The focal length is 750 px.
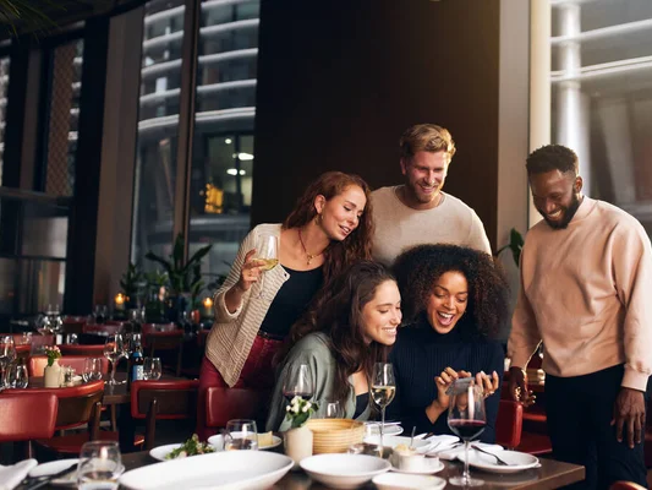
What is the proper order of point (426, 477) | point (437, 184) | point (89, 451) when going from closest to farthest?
point (89, 451)
point (426, 477)
point (437, 184)

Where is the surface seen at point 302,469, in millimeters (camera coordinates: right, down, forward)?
(-52, 502, 1674)

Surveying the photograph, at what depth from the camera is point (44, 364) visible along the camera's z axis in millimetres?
3765

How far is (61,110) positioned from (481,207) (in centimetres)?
598

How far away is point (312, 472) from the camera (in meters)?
1.55

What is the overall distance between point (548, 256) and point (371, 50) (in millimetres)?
3835

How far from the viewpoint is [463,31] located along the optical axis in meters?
5.50

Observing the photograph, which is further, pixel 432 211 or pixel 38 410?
pixel 432 211

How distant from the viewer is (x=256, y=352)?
9.25 ft

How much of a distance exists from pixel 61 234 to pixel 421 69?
496 cm

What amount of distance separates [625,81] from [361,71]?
6.70ft

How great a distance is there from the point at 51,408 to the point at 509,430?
1552mm

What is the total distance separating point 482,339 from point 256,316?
0.83m

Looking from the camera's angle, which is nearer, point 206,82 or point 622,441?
point 622,441

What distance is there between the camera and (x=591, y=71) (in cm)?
555

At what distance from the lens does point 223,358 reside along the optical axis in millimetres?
2858

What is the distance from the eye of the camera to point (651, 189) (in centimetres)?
521

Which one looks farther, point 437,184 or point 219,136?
point 219,136

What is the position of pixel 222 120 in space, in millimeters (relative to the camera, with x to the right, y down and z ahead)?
(-1203, -1437, 8657)

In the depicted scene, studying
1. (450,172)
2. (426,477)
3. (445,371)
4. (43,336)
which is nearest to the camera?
(426,477)

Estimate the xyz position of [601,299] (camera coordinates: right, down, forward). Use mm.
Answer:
(921, 182, 2503)

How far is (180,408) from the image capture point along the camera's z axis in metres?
2.92

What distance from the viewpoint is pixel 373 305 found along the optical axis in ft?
8.01
